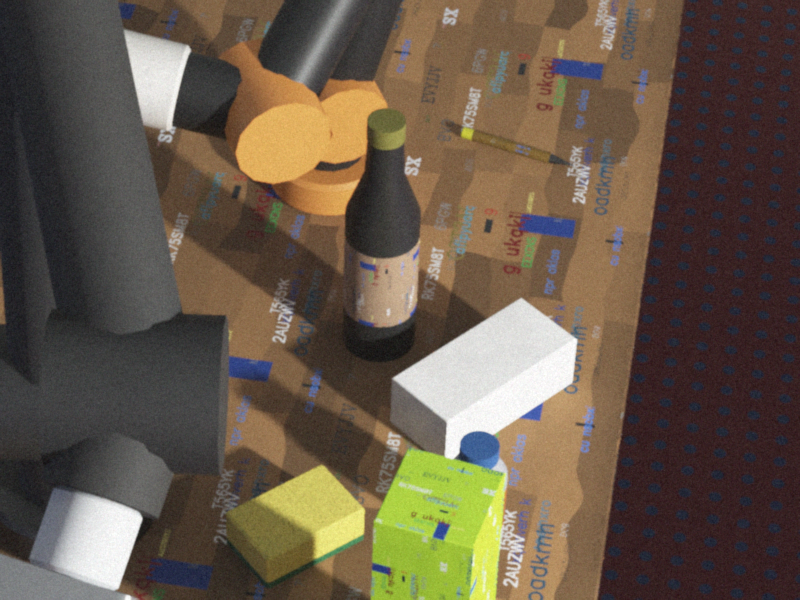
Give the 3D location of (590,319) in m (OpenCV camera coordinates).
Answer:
(0.159, 0.016, 2.169)

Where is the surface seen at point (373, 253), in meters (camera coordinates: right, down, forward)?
(-0.021, -0.037, 2.043)

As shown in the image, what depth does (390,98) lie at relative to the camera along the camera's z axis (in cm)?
237.3

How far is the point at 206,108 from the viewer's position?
201.4 centimetres

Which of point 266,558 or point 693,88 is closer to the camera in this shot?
point 266,558

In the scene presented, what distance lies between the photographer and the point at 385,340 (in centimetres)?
210.8

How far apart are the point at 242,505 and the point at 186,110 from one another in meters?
0.311

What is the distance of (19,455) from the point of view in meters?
1.894

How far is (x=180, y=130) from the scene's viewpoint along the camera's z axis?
7.647 feet

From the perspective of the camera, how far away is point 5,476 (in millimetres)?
1972

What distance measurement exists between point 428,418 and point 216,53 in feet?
1.766

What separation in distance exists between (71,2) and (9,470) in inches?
19.01

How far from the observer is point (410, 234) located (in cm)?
204.0

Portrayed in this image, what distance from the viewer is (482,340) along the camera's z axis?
2075 millimetres

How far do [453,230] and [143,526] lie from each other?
434 millimetres

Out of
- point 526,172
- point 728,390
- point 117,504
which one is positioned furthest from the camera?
point 728,390

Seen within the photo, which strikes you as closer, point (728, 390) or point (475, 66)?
point (475, 66)

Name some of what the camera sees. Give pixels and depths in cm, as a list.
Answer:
- bottle (381, 248): 203.8 cm
- sponge (294, 526): 194.5 cm
